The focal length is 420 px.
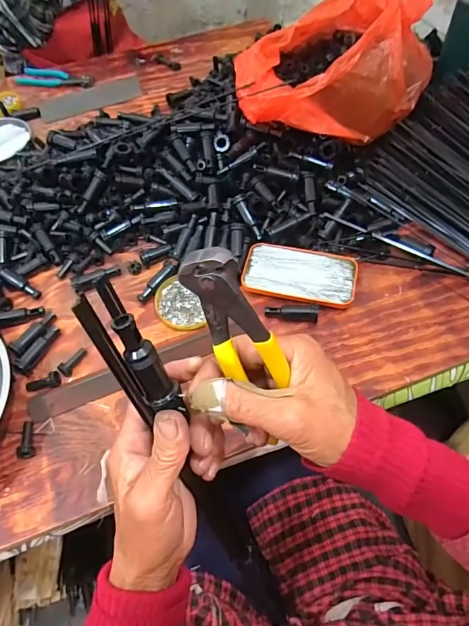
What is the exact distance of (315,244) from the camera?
22.58 inches

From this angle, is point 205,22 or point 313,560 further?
point 205,22

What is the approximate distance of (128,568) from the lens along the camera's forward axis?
0.27 meters

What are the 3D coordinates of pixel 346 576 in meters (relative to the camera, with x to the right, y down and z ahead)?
(0.130, 0.307, 0.484)

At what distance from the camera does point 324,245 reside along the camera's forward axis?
1.896 ft

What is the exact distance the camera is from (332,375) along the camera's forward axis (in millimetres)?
258

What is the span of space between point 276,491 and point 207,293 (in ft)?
1.37

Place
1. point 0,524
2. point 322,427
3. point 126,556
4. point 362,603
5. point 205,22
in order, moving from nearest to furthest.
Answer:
point 322,427, point 126,556, point 0,524, point 362,603, point 205,22

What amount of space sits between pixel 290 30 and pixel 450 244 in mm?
402

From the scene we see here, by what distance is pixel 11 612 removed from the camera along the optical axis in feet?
3.08

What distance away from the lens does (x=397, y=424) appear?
263mm

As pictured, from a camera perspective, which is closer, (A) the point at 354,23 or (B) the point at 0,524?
(B) the point at 0,524

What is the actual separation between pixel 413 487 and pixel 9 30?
1.18 meters

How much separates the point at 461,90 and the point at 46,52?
3.329 feet

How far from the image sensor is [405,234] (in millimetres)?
574

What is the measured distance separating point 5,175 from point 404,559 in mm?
803

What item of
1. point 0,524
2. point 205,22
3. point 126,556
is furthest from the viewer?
point 205,22

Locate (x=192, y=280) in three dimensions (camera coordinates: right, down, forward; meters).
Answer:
(-0.022, -0.017, 0.218)

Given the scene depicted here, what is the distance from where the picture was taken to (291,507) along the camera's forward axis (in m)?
0.53

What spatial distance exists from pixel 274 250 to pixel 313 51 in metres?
0.40

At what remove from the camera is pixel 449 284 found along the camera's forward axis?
54.2 centimetres

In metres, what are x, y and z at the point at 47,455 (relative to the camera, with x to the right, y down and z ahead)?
(-0.203, 0.155, 0.452)

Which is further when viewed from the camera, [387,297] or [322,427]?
[387,297]
